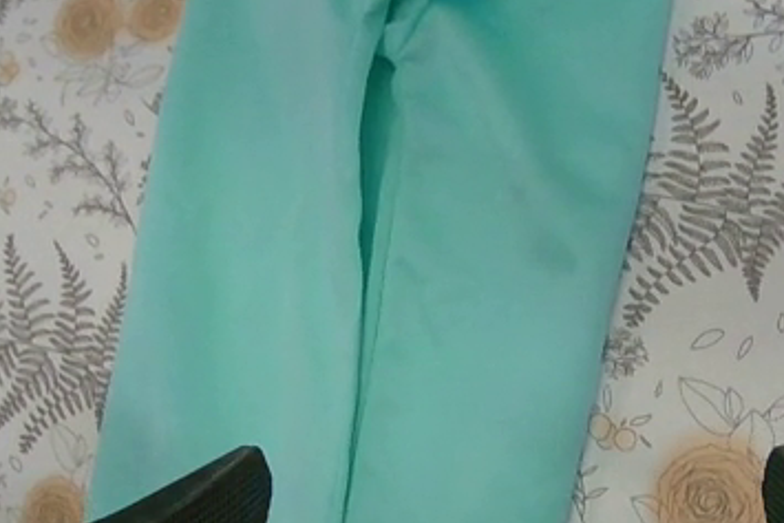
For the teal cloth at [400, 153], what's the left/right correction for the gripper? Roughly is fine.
Best guess: 5 centimeters left.
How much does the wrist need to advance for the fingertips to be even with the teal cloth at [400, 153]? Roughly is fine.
The teal cloth at [400, 153]: 21 centimeters.
